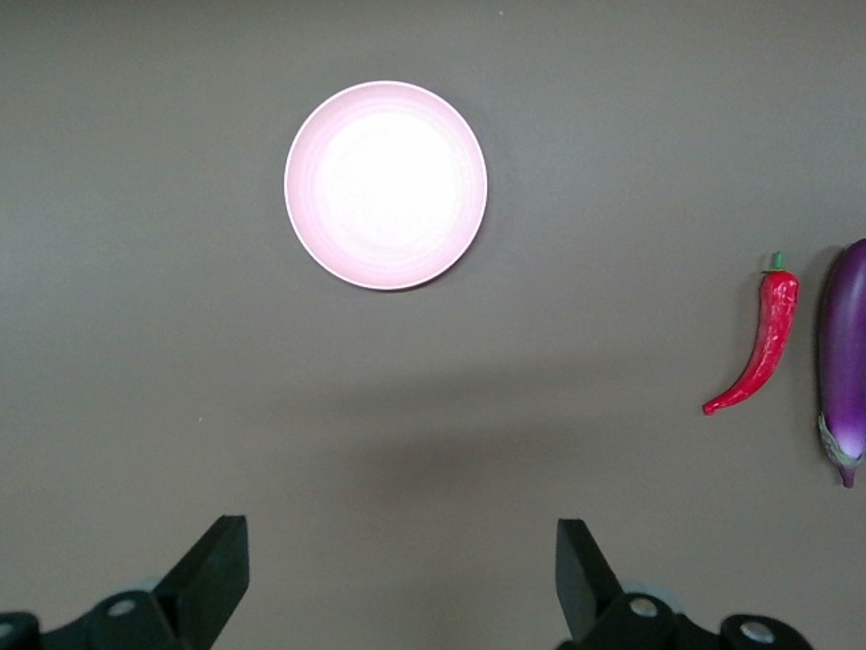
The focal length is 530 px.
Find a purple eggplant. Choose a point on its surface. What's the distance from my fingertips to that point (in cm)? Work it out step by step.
Where the fingertips would meet: at (404, 529), depth ≈ 16.4 cm
Purple eggplant: at (843, 312), depth ≈ 49.8 cm
Forward = object depth - fingertip depth = 49.8 - 16.4 = 33.4 cm
Right of the fingertips ≈ 40.0 cm
Down from the fingertips ≈ -8.0 cm
Straight-line distance = sqrt(forward^2 + right^2 + down^2) = sqrt(33.4^2 + 40.0^2 + (-8.0)^2) = 52.7 cm
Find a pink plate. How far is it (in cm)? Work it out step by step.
Location: (386, 175)
Opposite edges: (313, 112), (458, 257)
Span in the image = sqrt((458 - 313)^2 + (257 - 112)^2) = 205 px
Real span ≈ 19.6 cm
Depth = focal length * real span / span in the image = 530 * 19.6 / 205 = 50.7 cm
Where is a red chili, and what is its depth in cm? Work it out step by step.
Location: (780, 287)
Opposite edges: (731, 405), (792, 274)
Span in the image = sqrt((792 - 731)^2 + (405 - 274)^2) = 145 px
Real span ≈ 14.2 cm
Depth = focal length * real span / span in the image = 530 * 14.2 / 145 = 51.9 cm
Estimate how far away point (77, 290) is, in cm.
55.4
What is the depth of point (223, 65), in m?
0.52
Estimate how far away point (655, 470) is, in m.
0.55
